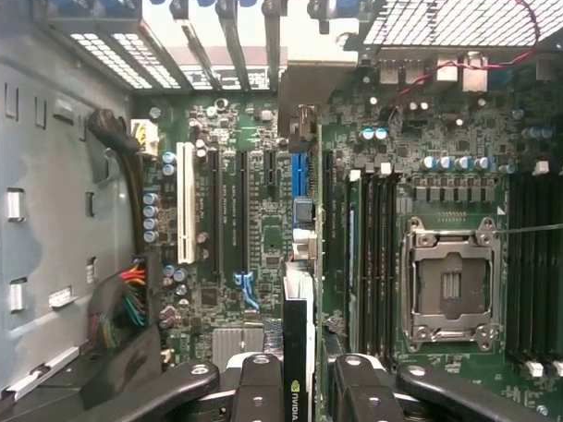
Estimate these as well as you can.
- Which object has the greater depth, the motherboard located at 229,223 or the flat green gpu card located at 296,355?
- the motherboard
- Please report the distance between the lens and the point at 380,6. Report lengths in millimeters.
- 187 mm
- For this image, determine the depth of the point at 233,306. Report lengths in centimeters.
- 27.1 cm
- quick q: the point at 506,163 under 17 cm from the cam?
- no
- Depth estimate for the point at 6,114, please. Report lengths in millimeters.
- 148 mm
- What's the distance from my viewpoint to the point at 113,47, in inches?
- 7.5 in
